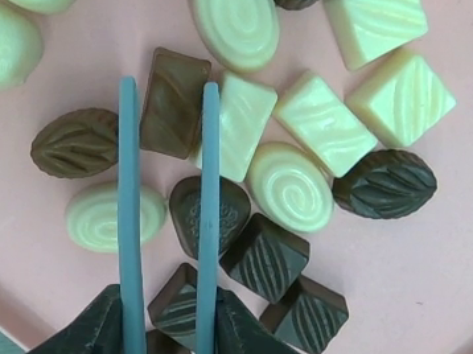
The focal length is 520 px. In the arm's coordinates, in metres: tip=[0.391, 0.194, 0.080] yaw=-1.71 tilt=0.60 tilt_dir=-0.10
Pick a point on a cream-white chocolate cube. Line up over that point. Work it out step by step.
Cream-white chocolate cube: at (378, 16)
Spot straight below the gripper: (178, 246)
Error right in the image ≈ 0.064 m
Error up in the image ≈ 0.084 m
Image right, in the arm's axes = (cos(yaw), sin(yaw)) = (cos(-1.71), sin(-1.71)) = (-0.139, -0.990)
Image up, in the arm's axes = (-sin(yaw), cos(yaw)) = (0.990, -0.139)
Move = error right * image right + error up * image up = 0.064 * (-0.139, -0.990) + 0.084 * (0.990, -0.139) = (0.074, -0.075) m
Goal = tip + move = (0.391, 0.194) + (0.074, -0.075) = (0.465, 0.119) m
Length of the move = sqrt(0.074^2 + (-0.075)^2) = 0.105 m
Lined up to begin with (within 0.02 m)? 0.105 >= 0.02, so no
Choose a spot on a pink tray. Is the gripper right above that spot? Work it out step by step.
Pink tray: at (451, 287)
Spot straight below the gripper: (178, 246)
Error right in the image ≈ 0.111 m
Error up in the image ≈ -0.017 m
Image right, in the arm's axes = (cos(yaw), sin(yaw)) = (cos(-1.71), sin(-1.71)) = (-0.139, -0.990)
Image up, in the arm's axes = (-sin(yaw), cos(yaw)) = (0.990, -0.139)
Move = error right * image right + error up * image up = 0.111 * (-0.139, -0.990) + (-0.017) * (0.990, -0.139) = (-0.032, -0.108) m
Goal = tip + move = (0.391, 0.194) + (-0.032, -0.108) = (0.359, 0.086) m
Length of the move = sqrt((-0.032)^2 + (-0.108)^2) = 0.113 m
Lined up (within 0.02 m)? 0.113 >= 0.02, so no
